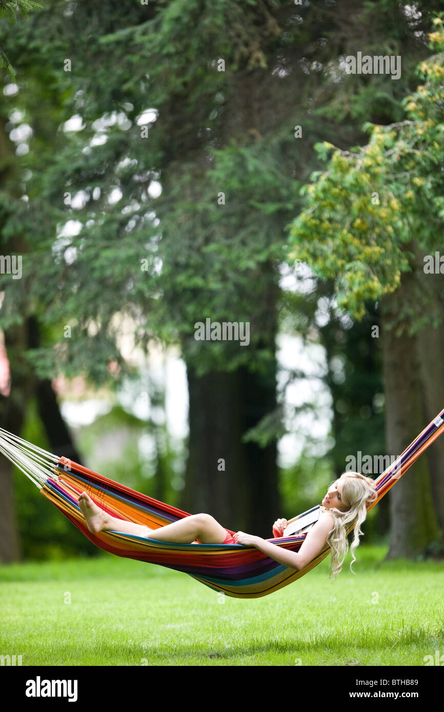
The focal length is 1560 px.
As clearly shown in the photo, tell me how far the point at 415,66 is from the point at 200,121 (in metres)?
3.49

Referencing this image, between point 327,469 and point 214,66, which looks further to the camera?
point 327,469

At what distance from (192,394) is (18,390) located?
3.29 metres

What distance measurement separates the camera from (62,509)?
23.9 feet

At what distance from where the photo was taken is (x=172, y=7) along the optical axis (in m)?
12.8

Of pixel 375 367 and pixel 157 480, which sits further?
pixel 157 480

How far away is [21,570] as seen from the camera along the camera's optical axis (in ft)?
60.8

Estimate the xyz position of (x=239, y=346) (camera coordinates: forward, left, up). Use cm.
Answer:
(1759, -20, 11)

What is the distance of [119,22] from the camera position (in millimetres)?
15031

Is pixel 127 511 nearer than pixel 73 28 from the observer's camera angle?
Yes

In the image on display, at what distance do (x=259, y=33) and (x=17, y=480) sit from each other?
1345cm

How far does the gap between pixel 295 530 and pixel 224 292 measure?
26.8ft

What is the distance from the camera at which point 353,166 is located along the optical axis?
943 cm

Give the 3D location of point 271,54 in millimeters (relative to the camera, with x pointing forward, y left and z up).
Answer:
(15250, -489, 2954)

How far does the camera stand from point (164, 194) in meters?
15.5

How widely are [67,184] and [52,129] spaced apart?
5.82 meters

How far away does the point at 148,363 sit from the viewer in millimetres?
31062

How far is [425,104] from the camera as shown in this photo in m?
9.67

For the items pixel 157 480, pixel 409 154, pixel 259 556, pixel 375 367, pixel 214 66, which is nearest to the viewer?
pixel 259 556

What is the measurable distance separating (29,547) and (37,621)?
18.6 m

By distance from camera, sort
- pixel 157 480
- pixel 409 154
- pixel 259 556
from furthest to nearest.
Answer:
pixel 157 480 → pixel 409 154 → pixel 259 556

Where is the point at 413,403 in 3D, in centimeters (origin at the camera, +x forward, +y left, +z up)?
(1539, -189, -47)

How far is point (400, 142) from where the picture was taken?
964 centimetres
